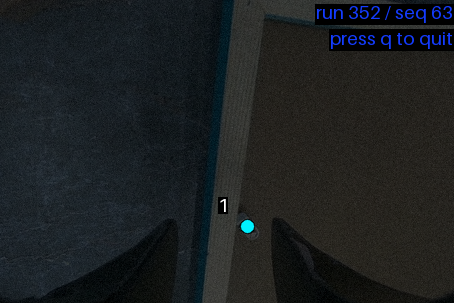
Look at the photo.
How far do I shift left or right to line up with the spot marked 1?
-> 0.014m right
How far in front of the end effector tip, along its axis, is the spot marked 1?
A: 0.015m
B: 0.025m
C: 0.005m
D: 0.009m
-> B
